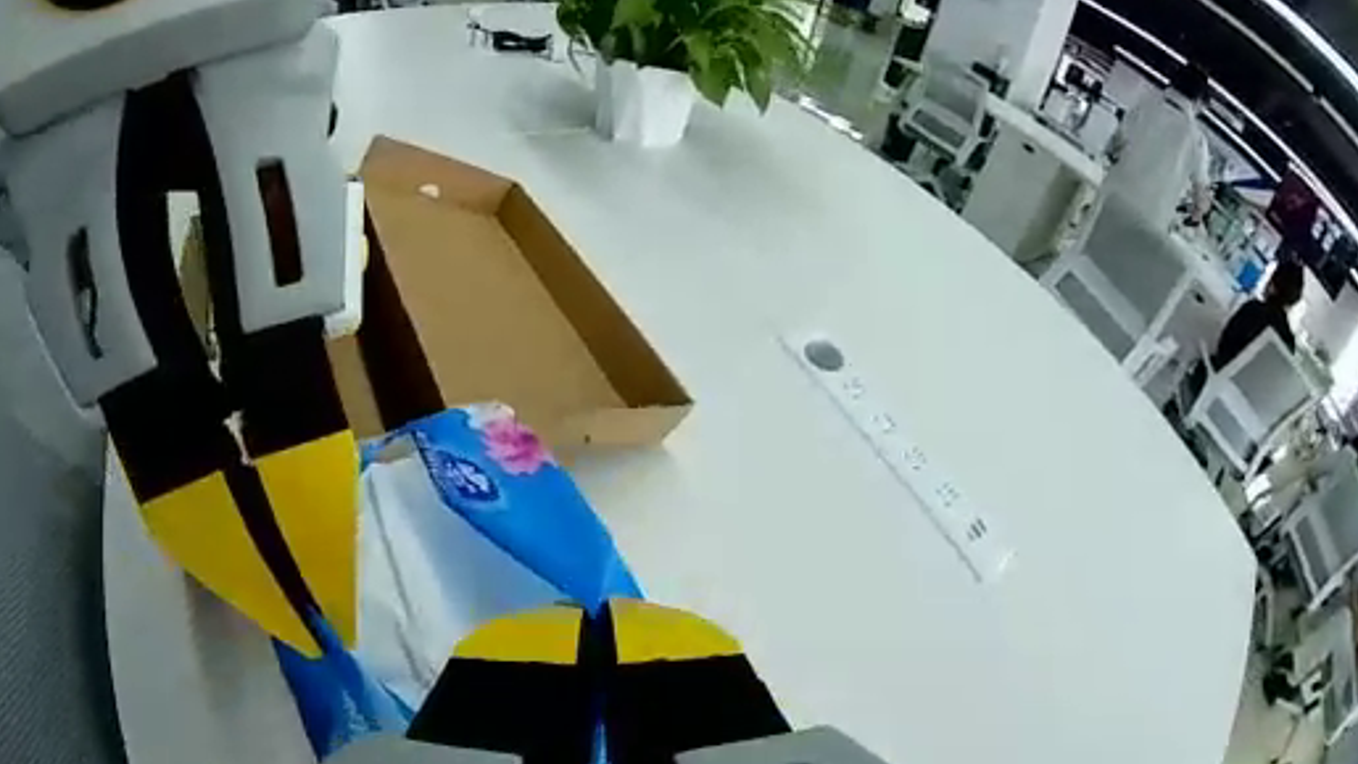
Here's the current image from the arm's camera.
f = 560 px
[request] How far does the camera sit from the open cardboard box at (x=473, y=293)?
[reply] About 0.388 metres
